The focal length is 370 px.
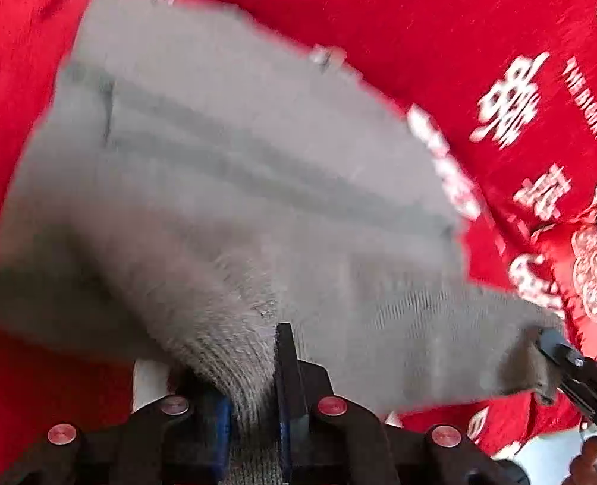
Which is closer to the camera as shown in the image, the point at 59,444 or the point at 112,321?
the point at 59,444

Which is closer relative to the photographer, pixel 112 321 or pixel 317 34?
pixel 112 321

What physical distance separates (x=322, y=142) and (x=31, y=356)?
275mm

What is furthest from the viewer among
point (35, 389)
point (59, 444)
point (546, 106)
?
point (546, 106)

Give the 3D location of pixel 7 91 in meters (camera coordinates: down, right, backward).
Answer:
(-0.106, -0.198, -0.179)

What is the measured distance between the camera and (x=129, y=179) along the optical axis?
0.619 ft

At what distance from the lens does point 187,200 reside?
0.691ft

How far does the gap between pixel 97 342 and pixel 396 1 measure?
496mm

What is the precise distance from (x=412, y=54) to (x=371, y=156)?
0.233 meters

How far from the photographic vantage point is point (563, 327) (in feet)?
0.746

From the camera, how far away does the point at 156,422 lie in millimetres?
69

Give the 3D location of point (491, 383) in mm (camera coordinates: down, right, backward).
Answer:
(102, 145, -230)

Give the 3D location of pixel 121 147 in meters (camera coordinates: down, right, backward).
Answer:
(-0.056, -0.103, -0.192)

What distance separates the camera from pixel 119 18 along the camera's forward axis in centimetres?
24.4

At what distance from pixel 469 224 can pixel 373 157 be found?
22.8cm

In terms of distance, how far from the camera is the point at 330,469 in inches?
2.64

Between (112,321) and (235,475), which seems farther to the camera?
(112,321)

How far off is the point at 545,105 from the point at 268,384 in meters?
0.769

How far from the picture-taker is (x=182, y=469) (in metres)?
0.063

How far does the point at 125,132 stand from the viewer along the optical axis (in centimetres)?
19.8

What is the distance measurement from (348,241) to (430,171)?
8.91 inches

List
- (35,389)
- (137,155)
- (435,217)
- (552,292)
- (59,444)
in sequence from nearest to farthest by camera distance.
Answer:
(59,444) → (35,389) → (137,155) → (435,217) → (552,292)

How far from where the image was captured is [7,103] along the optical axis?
17.6cm
